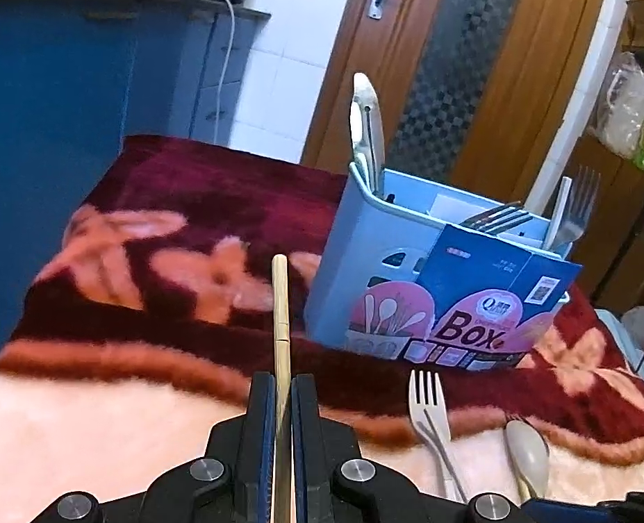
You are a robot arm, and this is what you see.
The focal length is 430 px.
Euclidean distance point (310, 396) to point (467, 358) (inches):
8.7
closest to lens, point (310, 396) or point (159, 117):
point (310, 396)
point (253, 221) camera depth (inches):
15.1
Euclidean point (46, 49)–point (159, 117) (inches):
18.9
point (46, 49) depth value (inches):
19.6
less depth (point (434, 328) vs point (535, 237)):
point (434, 328)
